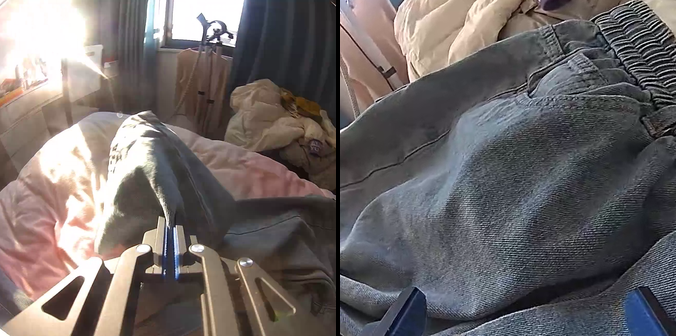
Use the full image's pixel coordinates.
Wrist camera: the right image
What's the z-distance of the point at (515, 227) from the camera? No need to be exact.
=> The depth is 15 cm.
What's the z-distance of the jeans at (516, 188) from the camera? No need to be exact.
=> The depth is 17 cm.
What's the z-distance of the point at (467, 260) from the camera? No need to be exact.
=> The depth is 17 cm.
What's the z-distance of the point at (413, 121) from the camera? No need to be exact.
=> The depth is 28 cm.
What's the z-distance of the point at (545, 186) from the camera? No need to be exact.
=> The depth is 16 cm.
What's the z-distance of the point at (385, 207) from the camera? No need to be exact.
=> The depth is 23 cm.
